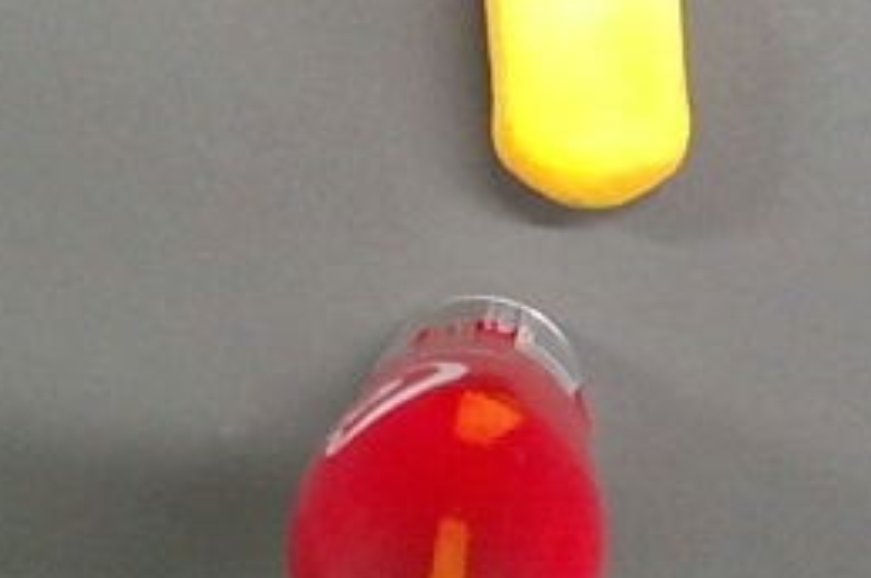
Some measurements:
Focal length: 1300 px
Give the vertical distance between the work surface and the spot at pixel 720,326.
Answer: It's 0.0 cm up.
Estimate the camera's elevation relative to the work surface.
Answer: The camera is at 31.6 cm.
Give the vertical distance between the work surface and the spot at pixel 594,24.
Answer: Its height is 4.3 cm.
